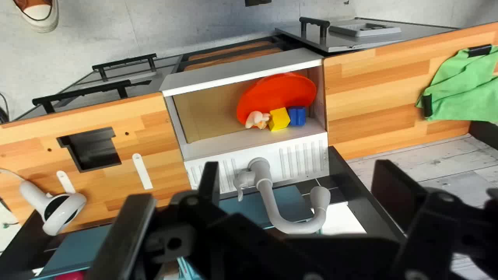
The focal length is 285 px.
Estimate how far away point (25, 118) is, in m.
0.577
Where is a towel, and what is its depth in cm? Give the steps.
Pixel: (463, 91)
Endpoints: (456, 52), (456, 120)
Span in the image = 120 - 52 = 68 px
Actual span: about 16.0 cm
Depth = focal length * actual span / span in the image = 285 * 16.0 / 68 = 67.1 cm
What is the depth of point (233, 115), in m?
0.675
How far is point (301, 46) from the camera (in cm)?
78.5
